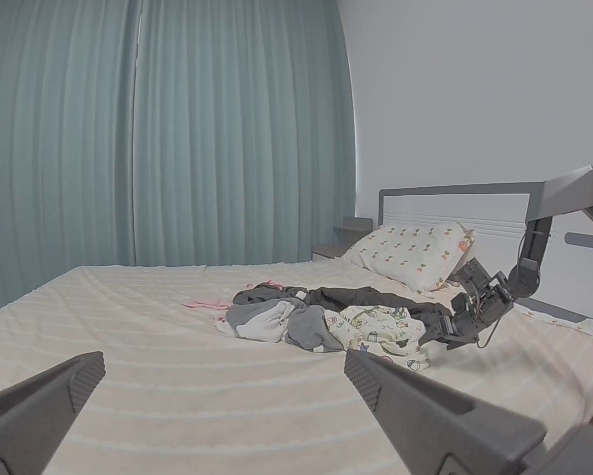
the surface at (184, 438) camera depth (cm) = 31.2
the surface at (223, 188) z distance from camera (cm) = 167.2
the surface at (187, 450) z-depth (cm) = 29.1
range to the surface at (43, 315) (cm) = 55.5
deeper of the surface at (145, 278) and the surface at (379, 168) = surface at (379, 168)
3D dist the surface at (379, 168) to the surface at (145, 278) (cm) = 165.4
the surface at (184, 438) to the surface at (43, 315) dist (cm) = 69.4
